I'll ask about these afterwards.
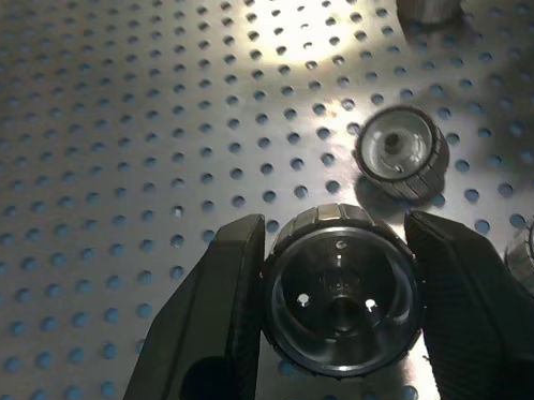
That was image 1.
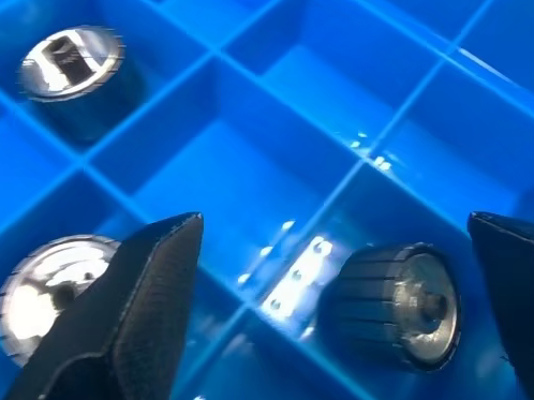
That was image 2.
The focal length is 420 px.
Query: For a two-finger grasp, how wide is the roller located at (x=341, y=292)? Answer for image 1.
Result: approx. 3.3cm
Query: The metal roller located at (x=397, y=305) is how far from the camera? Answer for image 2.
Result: approx. 10.4cm
